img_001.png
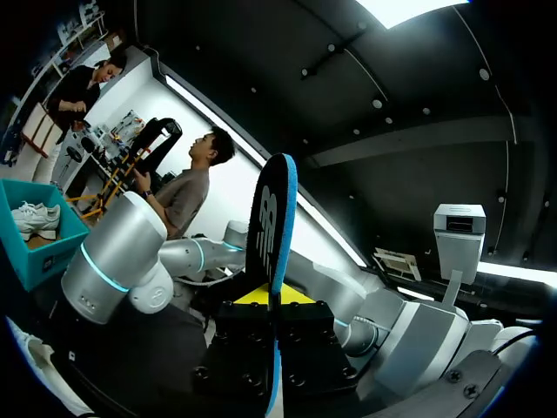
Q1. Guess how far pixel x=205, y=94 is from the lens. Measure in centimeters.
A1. Approximately 242 cm

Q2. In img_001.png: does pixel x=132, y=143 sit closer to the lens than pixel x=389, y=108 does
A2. No

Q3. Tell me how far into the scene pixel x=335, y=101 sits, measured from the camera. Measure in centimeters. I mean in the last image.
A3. Approximately 204 cm

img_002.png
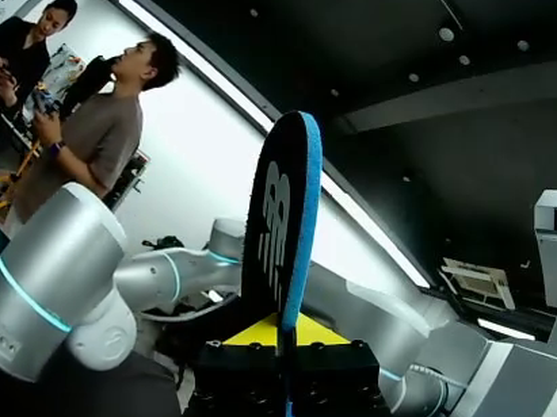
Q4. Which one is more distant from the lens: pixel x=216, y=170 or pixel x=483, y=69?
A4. Pixel x=216, y=170

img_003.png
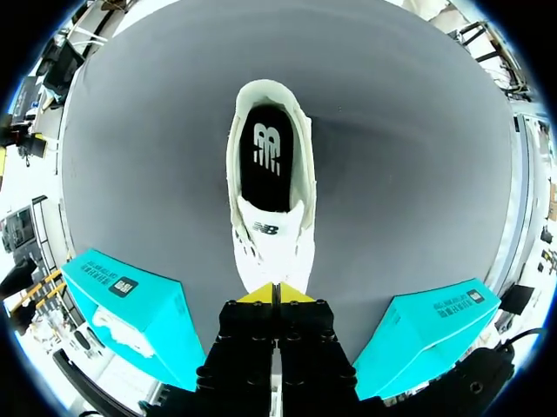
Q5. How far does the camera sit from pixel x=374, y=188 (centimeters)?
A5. Approximately 24 cm

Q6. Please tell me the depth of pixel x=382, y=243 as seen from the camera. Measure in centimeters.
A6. Approximately 26 cm

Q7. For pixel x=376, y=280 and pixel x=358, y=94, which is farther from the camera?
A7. Pixel x=376, y=280

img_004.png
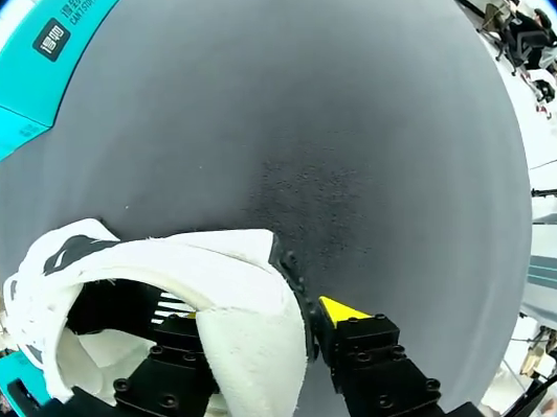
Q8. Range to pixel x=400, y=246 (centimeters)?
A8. Approximately 15 cm

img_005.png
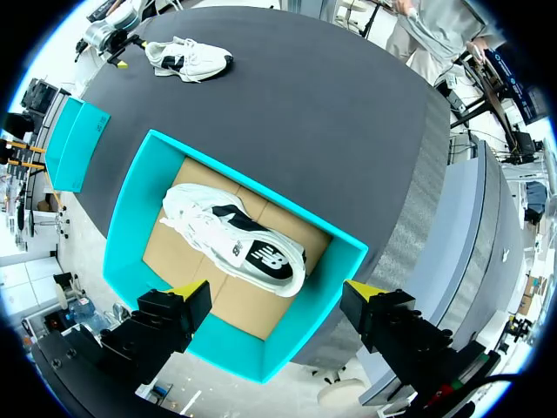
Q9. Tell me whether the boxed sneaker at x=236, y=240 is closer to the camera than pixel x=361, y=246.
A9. No

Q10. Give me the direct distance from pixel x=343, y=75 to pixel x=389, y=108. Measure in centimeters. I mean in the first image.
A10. Approximately 65 cm

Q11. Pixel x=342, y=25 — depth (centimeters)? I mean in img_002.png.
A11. Approximately 221 cm

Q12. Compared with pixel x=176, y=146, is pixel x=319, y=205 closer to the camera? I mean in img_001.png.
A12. No

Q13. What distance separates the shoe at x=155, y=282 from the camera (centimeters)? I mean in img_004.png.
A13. Approximately 7 cm

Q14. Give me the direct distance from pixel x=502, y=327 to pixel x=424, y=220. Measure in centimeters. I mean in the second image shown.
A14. Approximately 216 cm

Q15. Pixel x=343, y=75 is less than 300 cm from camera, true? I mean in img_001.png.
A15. Yes

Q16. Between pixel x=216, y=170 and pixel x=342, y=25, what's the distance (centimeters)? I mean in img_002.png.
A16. Approximately 201 cm

